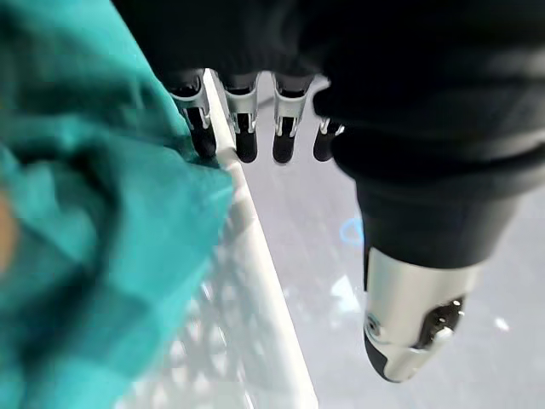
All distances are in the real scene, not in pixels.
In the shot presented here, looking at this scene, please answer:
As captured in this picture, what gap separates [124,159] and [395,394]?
49.9cm

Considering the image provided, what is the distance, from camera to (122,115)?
0.134m

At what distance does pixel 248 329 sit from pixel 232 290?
2.2 cm

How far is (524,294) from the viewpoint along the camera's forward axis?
16.56 inches

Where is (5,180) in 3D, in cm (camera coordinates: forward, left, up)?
(11.3, 11.6, 1.8)

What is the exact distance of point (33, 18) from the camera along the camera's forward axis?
0.146 meters

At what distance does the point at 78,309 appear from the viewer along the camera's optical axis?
102mm

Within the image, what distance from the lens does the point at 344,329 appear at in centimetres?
43.3

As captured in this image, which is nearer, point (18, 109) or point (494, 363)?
point (18, 109)

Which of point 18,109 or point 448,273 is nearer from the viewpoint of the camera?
point 448,273

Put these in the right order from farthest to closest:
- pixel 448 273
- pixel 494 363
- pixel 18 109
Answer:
pixel 494 363, pixel 18 109, pixel 448 273

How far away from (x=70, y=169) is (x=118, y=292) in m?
0.061

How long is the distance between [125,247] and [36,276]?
0.037 m

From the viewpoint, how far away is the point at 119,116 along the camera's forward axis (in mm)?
133

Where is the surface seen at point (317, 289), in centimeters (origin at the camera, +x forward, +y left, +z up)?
(43.9, -6.5, -11.3)

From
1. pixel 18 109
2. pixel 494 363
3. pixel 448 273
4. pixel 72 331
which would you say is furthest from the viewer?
pixel 494 363

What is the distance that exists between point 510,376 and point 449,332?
0.516 metres

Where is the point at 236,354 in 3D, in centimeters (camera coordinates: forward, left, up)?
(14.2, 2.2, -7.1)

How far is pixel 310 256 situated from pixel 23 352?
376 mm

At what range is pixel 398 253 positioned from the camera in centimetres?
6.9

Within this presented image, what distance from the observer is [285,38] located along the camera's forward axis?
0.064 m

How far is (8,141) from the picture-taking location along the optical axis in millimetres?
138

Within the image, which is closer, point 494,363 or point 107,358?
point 107,358
